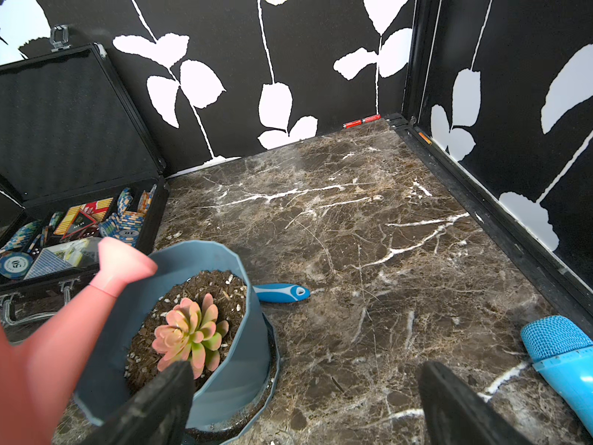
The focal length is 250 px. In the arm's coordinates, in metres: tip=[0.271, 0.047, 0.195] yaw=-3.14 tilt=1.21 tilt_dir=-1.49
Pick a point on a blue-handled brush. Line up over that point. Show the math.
Blue-handled brush: pixel (277, 292)
Spot straight below the gripper: (342, 430)
Offset right in the image: about -0.067 m
Offset up in the image: about 0.129 m
Image right, in the arm's axes = (cos(yaw), sin(yaw)) = (cos(-3.14), sin(-3.14)) = (-1.000, -0.002)
Image up, in the arm's axes = (-sin(yaw), cos(yaw)) = (0.002, -1.000)
Move = offset right * image right + offset up * image up = -0.067 * (-1.000, -0.002) + 0.129 * (0.002, -1.000) = (0.067, -0.129) m
Target = tip + move = (0.271, 0.047) + (0.067, -0.129) = (0.338, -0.082) m
Length of the move = sqrt(0.067^2 + (-0.129)^2) = 0.145 m
Lined up before moving (within 0.02 m)? 0.145 >= 0.02, so no
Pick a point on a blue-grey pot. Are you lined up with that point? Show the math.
Blue-grey pot: pixel (233, 385)
Spot straight below the gripper: (342, 430)
Offset right in the image: about -0.071 m
Offset up in the image: about 0.017 m
Image right, in the arm's axes = (cos(yaw), sin(yaw)) = (cos(-3.14), sin(-3.14)) = (-1.000, -0.002)
Image up, in the arm's axes = (-sin(yaw), cos(yaw)) = (0.002, -1.000)
Move = offset right * image right + offset up * image up = -0.071 * (-1.000, -0.002) + 0.017 * (0.002, -1.000) = (0.071, -0.017) m
Target = tip + move = (0.271, 0.047) + (0.071, -0.017) = (0.342, 0.030) m
Length of the move = sqrt(0.071^2 + (-0.017)^2) = 0.073 m
Lined up (within 0.02 m)? 0.073 >= 0.02, so no
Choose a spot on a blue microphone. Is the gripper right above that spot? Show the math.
Blue microphone: pixel (571, 363)
Spot straight below the gripper: (342, 430)
Offset right in the image: about 0.189 m
Offset up in the image: about 0.034 m
Image right, in the arm's axes = (cos(yaw), sin(yaw)) = (cos(-3.14), sin(-3.14)) = (-1.000, -0.002)
Image up, in the arm's axes = (-sin(yaw), cos(yaw)) = (0.002, -1.000)
Move = offset right * image right + offset up * image up = 0.189 * (-1.000, -0.002) + 0.034 * (0.002, -1.000) = (-0.189, -0.034) m
Target = tip + move = (0.271, 0.047) + (-0.189, -0.034) = (0.082, 0.013) m
Length of the move = sqrt((-0.189)^2 + (-0.034)^2) = 0.192 m
Lined up (within 0.02 m)? 0.192 >= 0.02, so no
